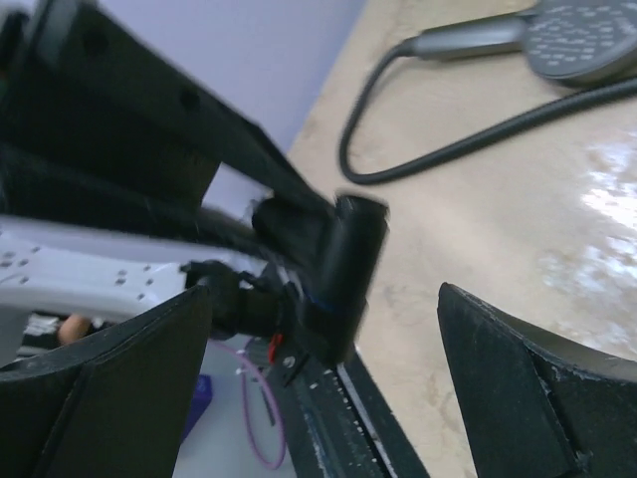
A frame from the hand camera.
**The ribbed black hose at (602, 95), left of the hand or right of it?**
Right.

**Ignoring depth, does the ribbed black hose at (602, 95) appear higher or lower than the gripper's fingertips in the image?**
Higher.

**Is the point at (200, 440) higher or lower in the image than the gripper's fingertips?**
Lower.

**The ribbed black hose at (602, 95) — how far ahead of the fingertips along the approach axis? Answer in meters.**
0.171 m.

